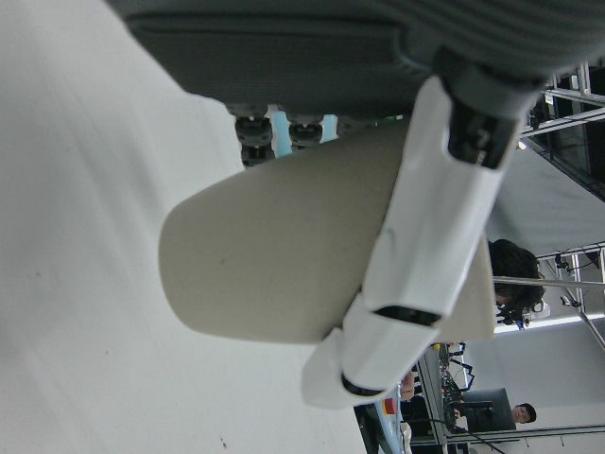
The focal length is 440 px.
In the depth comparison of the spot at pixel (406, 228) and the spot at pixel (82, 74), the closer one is the spot at pixel (406, 228).
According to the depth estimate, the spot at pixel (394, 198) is 87 mm from the camera.
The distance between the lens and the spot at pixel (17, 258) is 212 mm.
